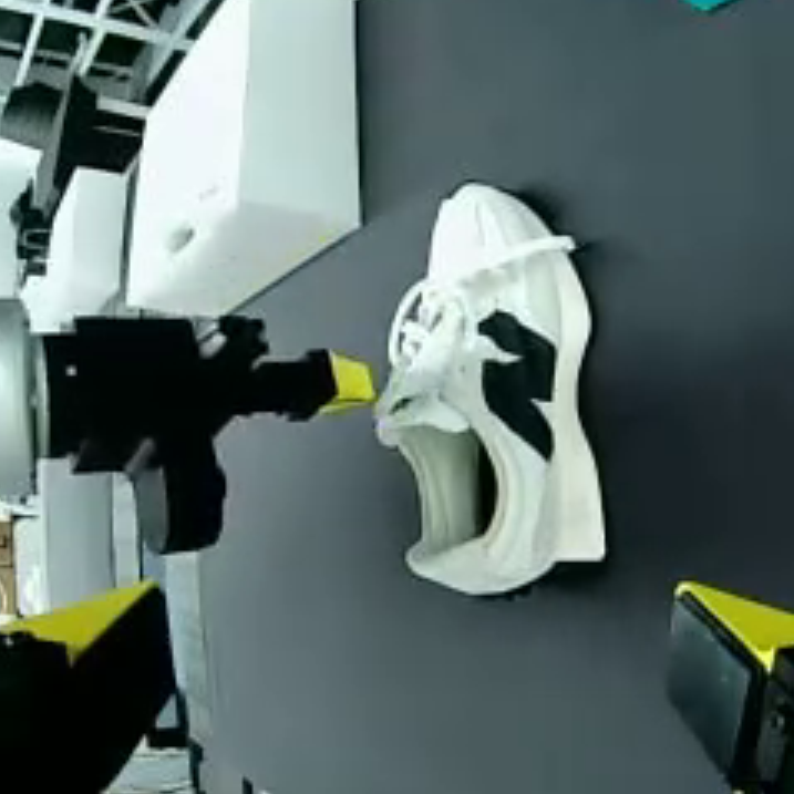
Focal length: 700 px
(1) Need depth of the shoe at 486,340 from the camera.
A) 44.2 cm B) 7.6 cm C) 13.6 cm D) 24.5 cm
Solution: A) 44.2 cm
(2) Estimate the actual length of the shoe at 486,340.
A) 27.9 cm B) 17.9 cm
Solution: A) 27.9 cm
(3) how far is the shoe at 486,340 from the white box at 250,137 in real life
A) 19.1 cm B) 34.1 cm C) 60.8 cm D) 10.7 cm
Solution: B) 34.1 cm
